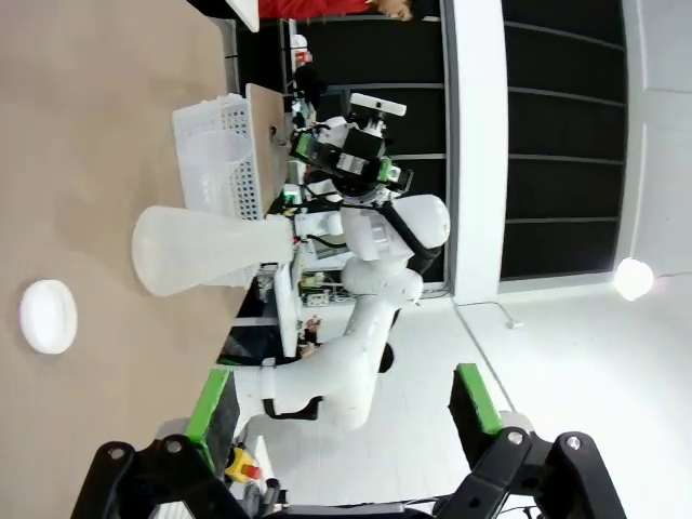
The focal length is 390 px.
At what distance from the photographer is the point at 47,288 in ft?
0.72

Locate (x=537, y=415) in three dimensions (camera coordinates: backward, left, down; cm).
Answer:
(-305.0, -174.0, 133.1)

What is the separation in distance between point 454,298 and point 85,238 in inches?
194.36

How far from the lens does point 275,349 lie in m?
2.37

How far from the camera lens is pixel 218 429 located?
111 mm

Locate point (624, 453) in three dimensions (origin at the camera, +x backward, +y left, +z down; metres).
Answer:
(-2.453, -2.393, 1.588)

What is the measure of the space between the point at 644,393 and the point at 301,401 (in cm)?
397.0

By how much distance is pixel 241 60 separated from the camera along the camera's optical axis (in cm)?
376.6

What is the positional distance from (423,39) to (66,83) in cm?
445.1

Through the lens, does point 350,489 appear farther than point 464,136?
No

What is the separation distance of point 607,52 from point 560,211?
7.717ft

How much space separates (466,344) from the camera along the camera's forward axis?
4.19 meters

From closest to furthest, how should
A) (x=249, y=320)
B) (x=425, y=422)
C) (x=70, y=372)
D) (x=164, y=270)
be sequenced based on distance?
(x=70, y=372) → (x=164, y=270) → (x=249, y=320) → (x=425, y=422)

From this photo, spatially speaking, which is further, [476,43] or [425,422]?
[476,43]

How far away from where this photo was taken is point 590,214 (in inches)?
185.19

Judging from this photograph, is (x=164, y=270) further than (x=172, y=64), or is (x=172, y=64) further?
(x=172, y=64)

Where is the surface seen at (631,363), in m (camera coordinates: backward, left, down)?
(-3.427, -3.198, 1.070)

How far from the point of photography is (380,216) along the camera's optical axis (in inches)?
25.60

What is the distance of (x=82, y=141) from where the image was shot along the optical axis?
274 millimetres

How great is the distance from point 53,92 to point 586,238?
19.397 feet

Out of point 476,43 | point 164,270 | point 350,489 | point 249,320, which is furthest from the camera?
point 476,43

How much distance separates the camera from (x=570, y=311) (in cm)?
446.6

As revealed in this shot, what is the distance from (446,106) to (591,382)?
3422 mm
